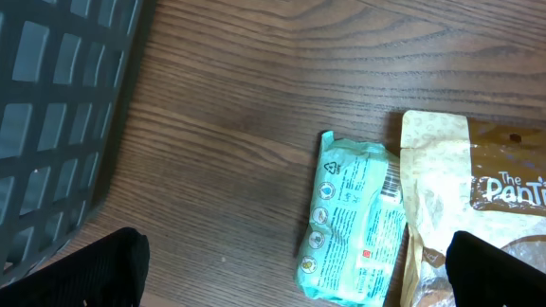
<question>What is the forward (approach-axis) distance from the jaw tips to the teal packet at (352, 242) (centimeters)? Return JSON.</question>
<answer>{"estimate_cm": 9.8}</answer>
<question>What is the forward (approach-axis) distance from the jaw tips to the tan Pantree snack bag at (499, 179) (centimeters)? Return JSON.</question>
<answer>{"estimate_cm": 9.1}</answer>
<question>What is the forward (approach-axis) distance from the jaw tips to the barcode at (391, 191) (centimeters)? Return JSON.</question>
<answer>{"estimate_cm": 11.5}</answer>
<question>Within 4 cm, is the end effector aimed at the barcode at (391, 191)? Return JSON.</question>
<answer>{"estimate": false}</answer>
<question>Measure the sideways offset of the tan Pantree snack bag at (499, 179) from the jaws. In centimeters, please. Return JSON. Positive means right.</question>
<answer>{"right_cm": 13.1}</answer>
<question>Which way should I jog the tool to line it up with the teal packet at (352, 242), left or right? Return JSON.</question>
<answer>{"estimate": "right"}</answer>
